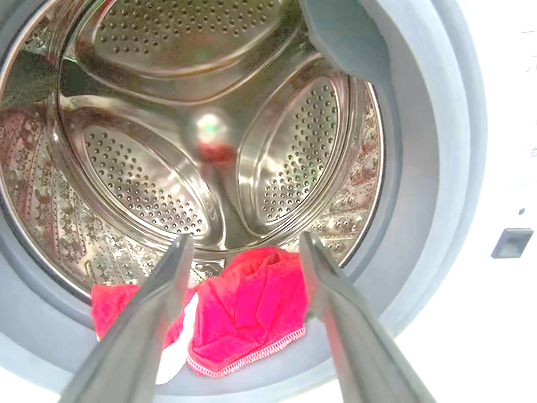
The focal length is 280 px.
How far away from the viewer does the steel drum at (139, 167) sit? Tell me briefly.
The range from the camera to the steel drum at (139, 167) is 18.2 in.
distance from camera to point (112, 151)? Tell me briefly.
From where the picture was taken, point (112, 151) is about 17.3 in away.
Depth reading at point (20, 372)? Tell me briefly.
The camera sees point (20, 372) at a depth of 6.4 in.
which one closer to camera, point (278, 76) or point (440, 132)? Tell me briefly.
Comparing point (278, 76) and point (440, 132), the smaller distance from the camera belongs to point (440, 132).
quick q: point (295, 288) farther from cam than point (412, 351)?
Yes.
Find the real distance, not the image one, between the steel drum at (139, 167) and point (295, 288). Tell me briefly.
A string stretched from the steel drum at (139, 167) to point (295, 288) would measure 13.9 in.
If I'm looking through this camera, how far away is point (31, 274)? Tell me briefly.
The camera sees point (31, 274) at a depth of 7.6 in.
